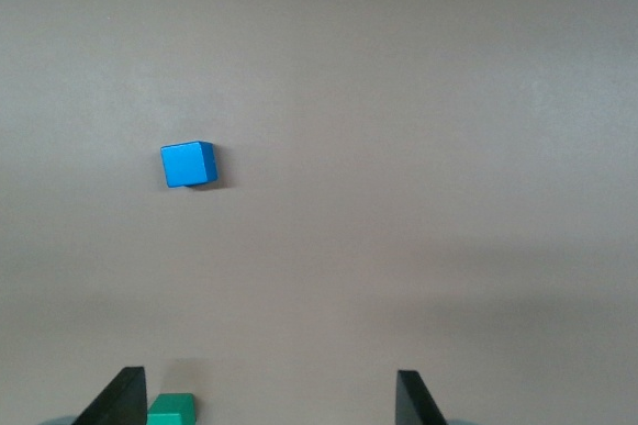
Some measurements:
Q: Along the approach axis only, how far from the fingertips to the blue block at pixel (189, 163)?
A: Approximately 13.8in.
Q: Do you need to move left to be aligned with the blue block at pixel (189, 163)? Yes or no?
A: Yes.
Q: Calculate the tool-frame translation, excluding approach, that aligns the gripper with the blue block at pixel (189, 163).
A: 4.7in to the left / 3.7in up.
